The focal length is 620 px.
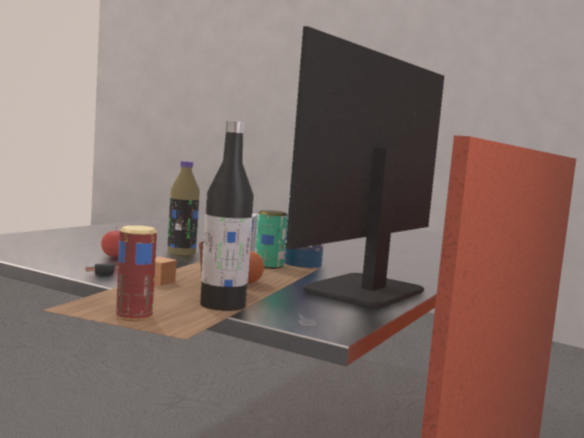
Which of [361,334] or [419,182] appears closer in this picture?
[361,334]

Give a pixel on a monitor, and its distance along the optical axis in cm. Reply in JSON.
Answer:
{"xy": [357, 161], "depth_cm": 111.7}

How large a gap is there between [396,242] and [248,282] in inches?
33.01

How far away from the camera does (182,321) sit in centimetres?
92.1

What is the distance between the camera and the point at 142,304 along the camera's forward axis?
2.956 ft

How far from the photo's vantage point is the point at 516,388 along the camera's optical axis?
4.759 ft

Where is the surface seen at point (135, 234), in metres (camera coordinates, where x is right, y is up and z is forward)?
(-0.222, -0.023, 0.883)

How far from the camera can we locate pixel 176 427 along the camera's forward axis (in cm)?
231.0

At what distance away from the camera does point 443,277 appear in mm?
785

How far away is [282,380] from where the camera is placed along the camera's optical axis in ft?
9.331

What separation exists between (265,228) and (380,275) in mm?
285

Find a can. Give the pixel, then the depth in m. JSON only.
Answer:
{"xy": [271, 237], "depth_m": 1.343}

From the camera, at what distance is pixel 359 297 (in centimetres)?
112.4

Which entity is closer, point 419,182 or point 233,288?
point 233,288

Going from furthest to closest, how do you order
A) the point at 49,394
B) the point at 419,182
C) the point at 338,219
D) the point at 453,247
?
the point at 49,394 > the point at 419,182 > the point at 338,219 > the point at 453,247

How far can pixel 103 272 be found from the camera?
117.1 centimetres

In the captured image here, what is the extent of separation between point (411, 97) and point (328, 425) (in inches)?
61.86

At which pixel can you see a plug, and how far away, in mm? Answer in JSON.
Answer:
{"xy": [101, 268], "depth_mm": 1169}

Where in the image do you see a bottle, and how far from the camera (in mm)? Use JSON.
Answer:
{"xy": [227, 229], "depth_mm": 979}

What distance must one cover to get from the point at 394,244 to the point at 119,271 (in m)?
1.124

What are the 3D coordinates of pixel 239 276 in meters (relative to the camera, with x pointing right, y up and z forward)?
(-0.084, -0.091, 0.999)
